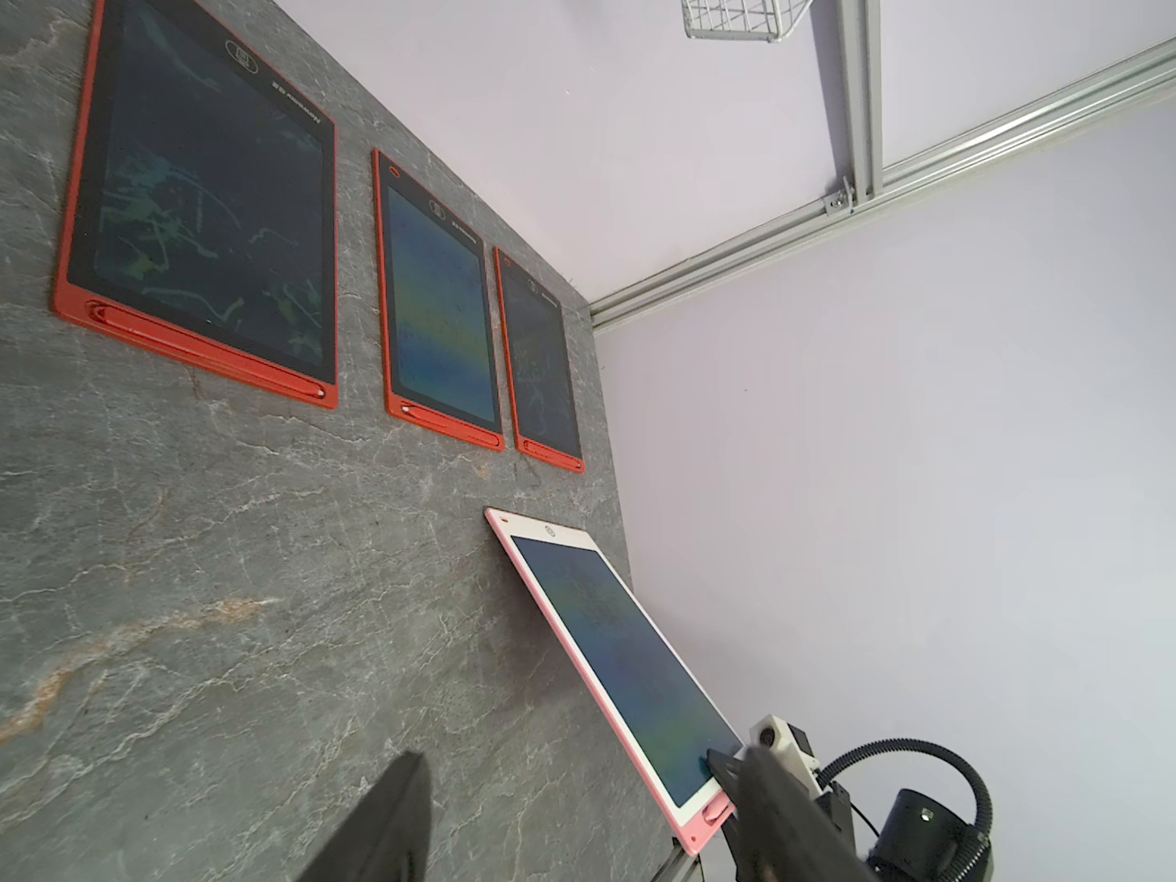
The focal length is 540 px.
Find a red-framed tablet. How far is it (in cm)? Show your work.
Pixel: (197, 235)
Edge pixels: (71, 177), (334, 214)
Apparent size = sqrt((334 - 71)**2 + (214 - 177)**2) = 266 px
Actual size ~ 15.3 cm
Depth = focal length * actual size / apparent size = 540 * 15.3 / 266 = 31.1 cm
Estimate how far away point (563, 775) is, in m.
0.486
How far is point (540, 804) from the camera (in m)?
0.448
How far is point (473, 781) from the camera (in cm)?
38.9
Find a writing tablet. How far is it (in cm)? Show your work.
Pixel: (529, 306)
Edge pixels: (523, 269), (551, 463)
Apparent size = sqrt((551 - 523)**2 + (463 - 269)**2) = 196 px
Actual size ~ 22.6 cm
Depth = focal length * actual size / apparent size = 540 * 22.6 / 196 = 62.3 cm
